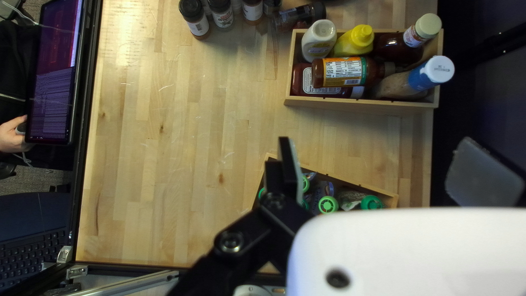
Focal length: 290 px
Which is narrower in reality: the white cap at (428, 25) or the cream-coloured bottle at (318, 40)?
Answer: the white cap
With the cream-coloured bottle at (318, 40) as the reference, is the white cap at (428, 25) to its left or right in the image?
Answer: right
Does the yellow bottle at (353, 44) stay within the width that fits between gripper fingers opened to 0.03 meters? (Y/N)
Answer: N
